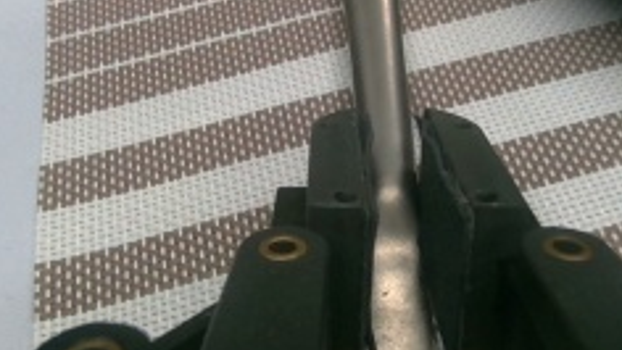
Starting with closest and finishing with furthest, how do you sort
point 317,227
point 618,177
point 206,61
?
point 317,227
point 618,177
point 206,61

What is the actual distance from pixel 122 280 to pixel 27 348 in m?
0.020

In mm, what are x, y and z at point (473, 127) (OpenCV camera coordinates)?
(26, -8, 90)

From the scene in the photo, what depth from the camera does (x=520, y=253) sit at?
70 millimetres

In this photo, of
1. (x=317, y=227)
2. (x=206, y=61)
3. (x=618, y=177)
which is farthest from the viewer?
(x=206, y=61)

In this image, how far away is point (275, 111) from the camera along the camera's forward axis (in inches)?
4.95

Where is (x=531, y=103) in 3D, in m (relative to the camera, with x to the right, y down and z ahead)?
(0.047, -0.015, 0.119)

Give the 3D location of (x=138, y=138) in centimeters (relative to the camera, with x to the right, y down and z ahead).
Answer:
(-3.8, -0.8, 12.7)

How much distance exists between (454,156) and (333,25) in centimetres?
6.1

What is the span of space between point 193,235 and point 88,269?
0.021 m

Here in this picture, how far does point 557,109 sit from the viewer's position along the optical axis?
0.386 feet

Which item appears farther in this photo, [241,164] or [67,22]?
[67,22]

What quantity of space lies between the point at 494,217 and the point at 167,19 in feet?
0.331

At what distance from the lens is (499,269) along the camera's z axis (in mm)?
74

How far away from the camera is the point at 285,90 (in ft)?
0.420

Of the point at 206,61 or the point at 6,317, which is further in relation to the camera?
the point at 206,61

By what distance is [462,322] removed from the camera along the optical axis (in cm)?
7.7

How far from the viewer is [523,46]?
12.5 centimetres

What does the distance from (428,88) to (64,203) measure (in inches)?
3.12

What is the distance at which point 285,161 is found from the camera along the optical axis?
120 mm

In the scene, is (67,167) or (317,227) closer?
(317,227)

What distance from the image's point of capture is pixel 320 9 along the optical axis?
135 millimetres

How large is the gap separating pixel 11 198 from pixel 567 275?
0.362 feet
